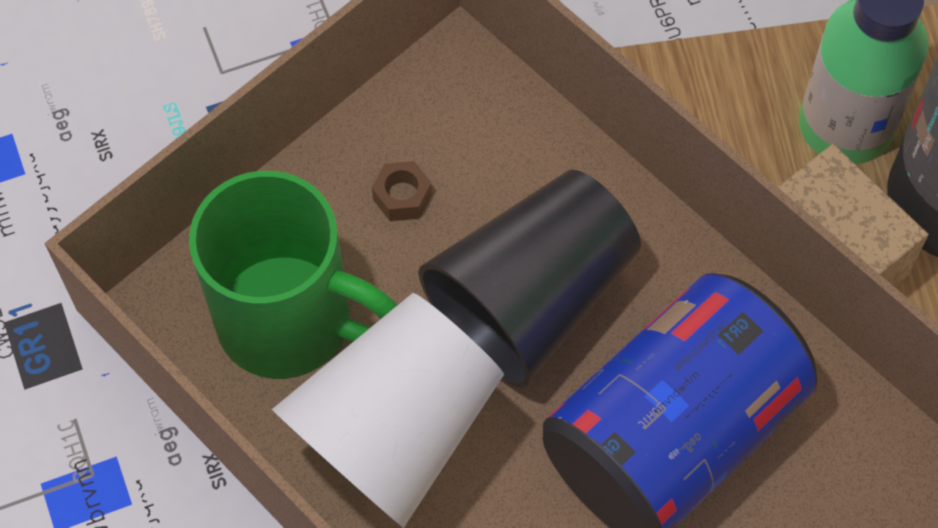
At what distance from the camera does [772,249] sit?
0.889 m

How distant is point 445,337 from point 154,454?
173 millimetres

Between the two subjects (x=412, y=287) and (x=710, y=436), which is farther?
(x=412, y=287)

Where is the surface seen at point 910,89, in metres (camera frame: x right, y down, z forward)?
(0.212, -0.083, 0.891)

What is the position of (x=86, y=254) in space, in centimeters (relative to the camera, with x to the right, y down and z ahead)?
(-17.9, -0.5, 86.8)

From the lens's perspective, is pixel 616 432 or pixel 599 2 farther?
pixel 599 2

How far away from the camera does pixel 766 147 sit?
0.946 meters

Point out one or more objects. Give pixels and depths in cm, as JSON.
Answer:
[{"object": "mug", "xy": [275, 257], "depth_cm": 91.2}, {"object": "can", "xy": [681, 405], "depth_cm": 80.5}]

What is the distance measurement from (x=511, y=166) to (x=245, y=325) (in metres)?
0.178

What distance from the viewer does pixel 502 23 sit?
954 millimetres

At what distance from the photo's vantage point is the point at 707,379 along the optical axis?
0.810 meters

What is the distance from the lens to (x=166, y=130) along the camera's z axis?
3.125 feet

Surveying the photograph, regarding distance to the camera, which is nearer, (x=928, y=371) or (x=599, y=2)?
(x=928, y=371)

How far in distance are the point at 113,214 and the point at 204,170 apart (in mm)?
56

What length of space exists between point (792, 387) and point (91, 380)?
332 mm

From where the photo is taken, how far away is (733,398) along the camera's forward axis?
0.811 metres

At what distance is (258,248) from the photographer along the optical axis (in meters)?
0.899

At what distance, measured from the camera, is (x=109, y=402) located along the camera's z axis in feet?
2.915
